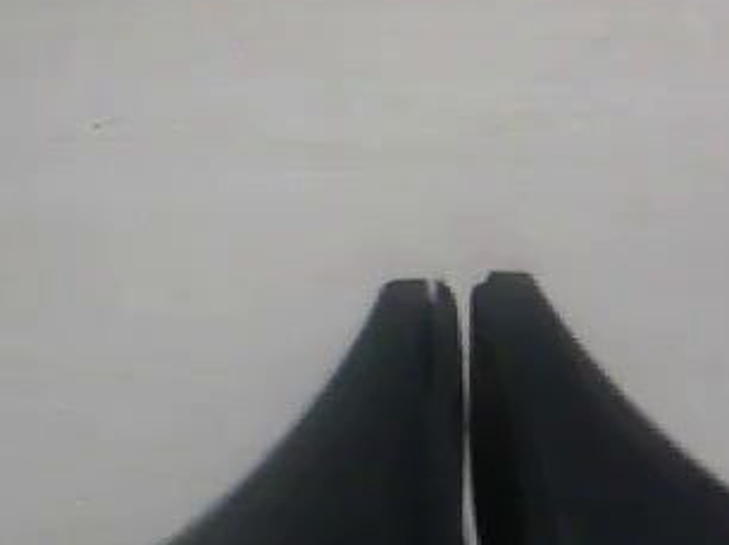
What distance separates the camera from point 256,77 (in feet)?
1.64

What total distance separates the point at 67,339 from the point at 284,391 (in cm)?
7.3

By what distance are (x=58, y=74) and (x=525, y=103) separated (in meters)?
0.20

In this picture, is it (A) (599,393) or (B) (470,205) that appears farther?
(B) (470,205)

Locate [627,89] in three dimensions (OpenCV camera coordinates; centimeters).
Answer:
(11.2, -7.7, 48.8)

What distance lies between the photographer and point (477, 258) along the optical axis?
1.349 ft

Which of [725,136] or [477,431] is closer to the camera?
[477,431]

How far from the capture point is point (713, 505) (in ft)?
0.25

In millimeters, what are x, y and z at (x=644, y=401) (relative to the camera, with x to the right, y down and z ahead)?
(85, 39, 361)

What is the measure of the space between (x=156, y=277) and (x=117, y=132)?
8.8cm

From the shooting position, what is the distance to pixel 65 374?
37.5cm

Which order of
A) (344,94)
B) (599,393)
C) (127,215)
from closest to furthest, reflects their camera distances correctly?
1. (599,393)
2. (127,215)
3. (344,94)

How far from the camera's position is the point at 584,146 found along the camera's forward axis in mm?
459

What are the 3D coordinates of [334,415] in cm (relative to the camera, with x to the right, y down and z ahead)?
(-0.2, 1.0, 9.1)

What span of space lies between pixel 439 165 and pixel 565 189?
0.163 ft

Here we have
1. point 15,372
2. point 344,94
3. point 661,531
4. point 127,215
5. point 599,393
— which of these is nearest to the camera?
point 661,531

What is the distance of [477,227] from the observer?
423 millimetres

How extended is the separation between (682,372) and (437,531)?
1.015ft

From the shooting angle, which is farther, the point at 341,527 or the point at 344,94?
the point at 344,94

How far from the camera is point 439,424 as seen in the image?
9.6 cm

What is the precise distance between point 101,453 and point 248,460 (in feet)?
0.14

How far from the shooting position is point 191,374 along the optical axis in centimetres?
37.4

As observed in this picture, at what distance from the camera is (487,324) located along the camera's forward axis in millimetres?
107
